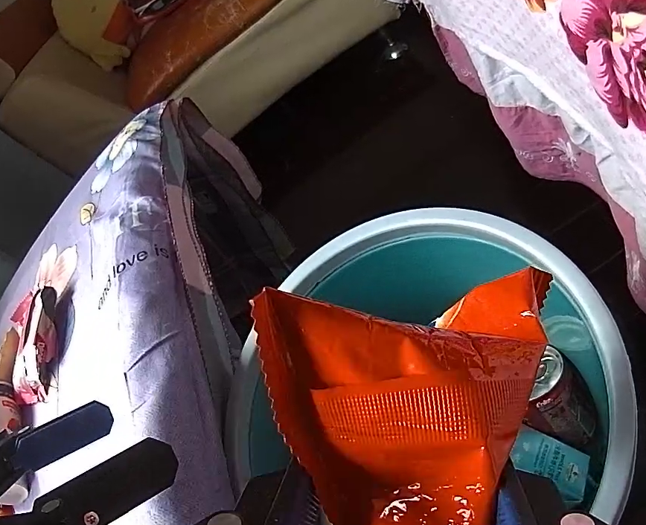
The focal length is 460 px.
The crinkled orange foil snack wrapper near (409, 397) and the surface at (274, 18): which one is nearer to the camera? crinkled orange foil snack wrapper near (409, 397)
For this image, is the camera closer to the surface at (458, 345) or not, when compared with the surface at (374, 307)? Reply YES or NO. YES
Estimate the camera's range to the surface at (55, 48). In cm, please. 99.0
